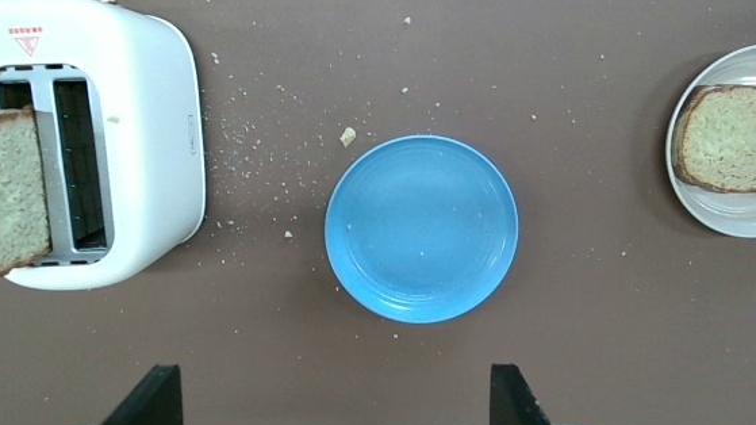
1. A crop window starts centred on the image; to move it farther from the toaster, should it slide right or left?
Right
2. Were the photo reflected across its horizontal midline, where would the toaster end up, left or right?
Left
